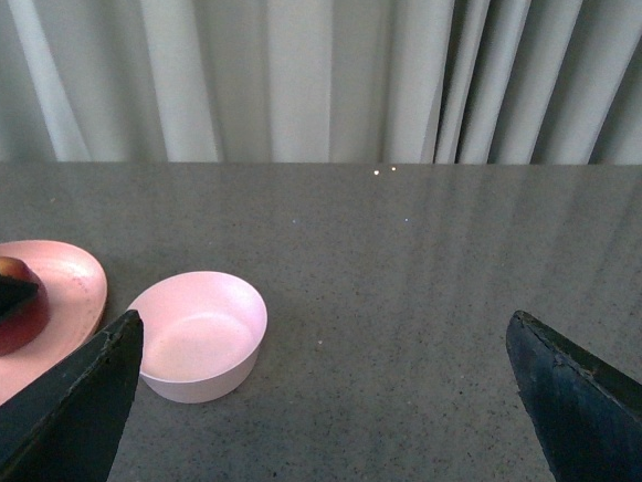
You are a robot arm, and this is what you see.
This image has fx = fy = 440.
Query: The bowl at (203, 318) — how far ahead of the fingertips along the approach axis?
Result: Close to 25.0 cm.
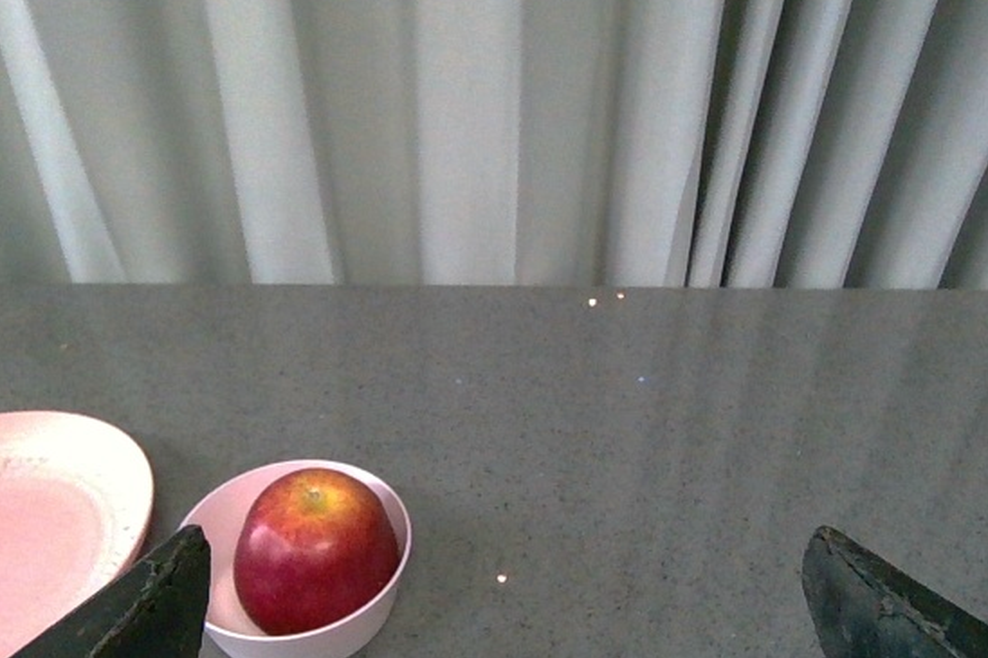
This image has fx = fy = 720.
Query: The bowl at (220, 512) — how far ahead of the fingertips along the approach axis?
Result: Close to 23.4 cm.
